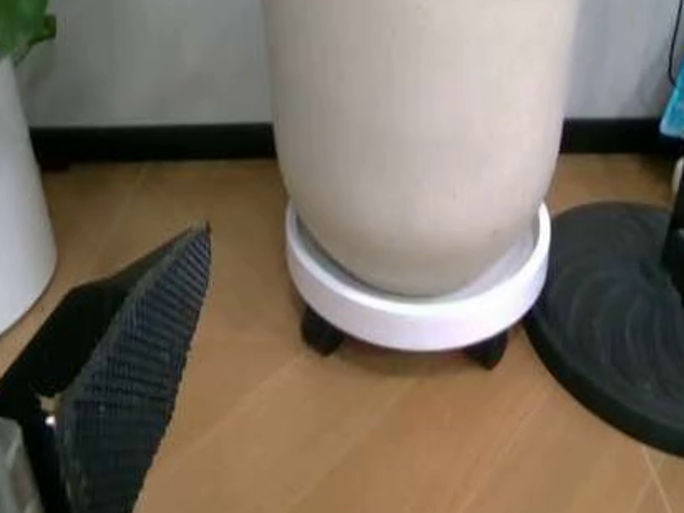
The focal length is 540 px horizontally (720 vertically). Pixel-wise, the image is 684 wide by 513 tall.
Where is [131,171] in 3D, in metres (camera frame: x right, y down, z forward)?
(-0.444, -0.136, 1.167)

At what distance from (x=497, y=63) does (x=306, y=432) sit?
1.349 feet

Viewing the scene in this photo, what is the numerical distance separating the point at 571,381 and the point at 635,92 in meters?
0.639

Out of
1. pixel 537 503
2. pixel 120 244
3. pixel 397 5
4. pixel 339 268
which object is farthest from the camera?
pixel 120 244

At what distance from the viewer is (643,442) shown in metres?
0.650

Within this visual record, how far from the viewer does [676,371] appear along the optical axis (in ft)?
2.169

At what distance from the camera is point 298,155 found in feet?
2.183

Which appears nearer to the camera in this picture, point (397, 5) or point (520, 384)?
point (397, 5)

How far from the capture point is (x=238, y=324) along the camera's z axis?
841 mm

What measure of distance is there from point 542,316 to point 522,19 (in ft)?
1.155

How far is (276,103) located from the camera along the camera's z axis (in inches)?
26.80

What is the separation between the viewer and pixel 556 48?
57.0 centimetres

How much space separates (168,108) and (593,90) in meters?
0.908

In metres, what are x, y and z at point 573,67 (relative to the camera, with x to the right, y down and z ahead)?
(0.487, -0.299, 1.081)

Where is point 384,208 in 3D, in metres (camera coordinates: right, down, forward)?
(0.049, -0.042, 0.610)

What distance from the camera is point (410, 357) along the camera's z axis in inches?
30.49

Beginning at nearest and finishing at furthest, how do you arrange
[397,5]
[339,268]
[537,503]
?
[397,5] < [537,503] < [339,268]

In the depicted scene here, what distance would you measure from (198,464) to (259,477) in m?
0.080

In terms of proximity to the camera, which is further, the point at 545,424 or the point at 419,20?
the point at 545,424

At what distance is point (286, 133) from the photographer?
67.6 centimetres

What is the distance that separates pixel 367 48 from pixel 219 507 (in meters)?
0.423

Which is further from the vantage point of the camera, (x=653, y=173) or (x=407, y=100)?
(x=653, y=173)

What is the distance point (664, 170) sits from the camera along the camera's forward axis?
3.561 ft
